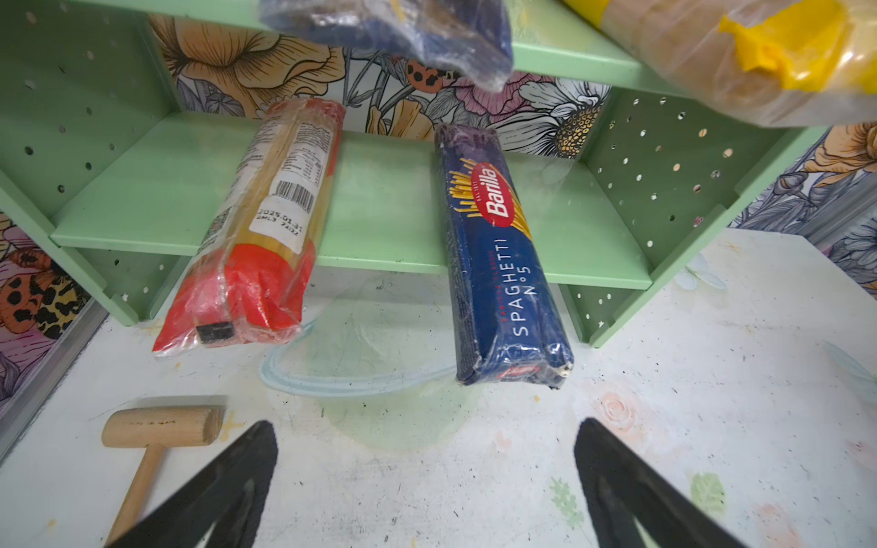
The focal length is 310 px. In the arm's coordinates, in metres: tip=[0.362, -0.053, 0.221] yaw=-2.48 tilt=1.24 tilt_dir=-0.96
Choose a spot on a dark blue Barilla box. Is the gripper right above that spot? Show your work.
Dark blue Barilla box: pixel (498, 256)
Going straight down, the gripper lands at: (389, 530)
Gap right in the image ≈ 0.055 m
Gap up in the image ≈ 0.118 m
Image right, in the arm's axes = (cos(yaw), sin(yaw)) = (cos(-2.48), sin(-2.48)) = (-0.789, -0.614)
Image up, in the arm's axes = (-sin(yaw), cos(yaw)) = (0.614, -0.789)
Move = gap right * image right + gap up * image up = 0.055 * (-0.789, -0.614) + 0.118 * (0.614, -0.789) = (0.029, -0.127) m
New position = tip + move = (0.362, -0.053) + (0.029, -0.127) = (0.391, -0.180) m
Length of the move = sqrt(0.029^2 + (-0.127)^2) = 0.130 m
Lined up (within 0.02 m)? 0.130 >= 0.02, so no
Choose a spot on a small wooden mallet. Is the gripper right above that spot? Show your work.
Small wooden mallet: pixel (161, 427)
Going straight down, the gripper lands at: (389, 530)
Gap right in the image ≈ -0.184 m
Gap up in the image ≈ 0.056 m
Image right, in the arm's axes = (cos(yaw), sin(yaw)) = (cos(-2.48), sin(-2.48)) = (-0.789, -0.614)
Image up, in the arm's axes = (-sin(yaw), cos(yaw)) = (0.614, -0.789)
Move = gap right * image right + gap up * image up = -0.184 * (-0.789, -0.614) + 0.056 * (0.614, -0.789) = (0.180, 0.069) m
New position = tip + move = (0.362, -0.053) + (0.180, 0.069) = (0.542, 0.016) m
Length of the move = sqrt(0.180^2 + 0.069^2) = 0.193 m
Lined up (within 0.02 m)? 0.193 >= 0.02, so no
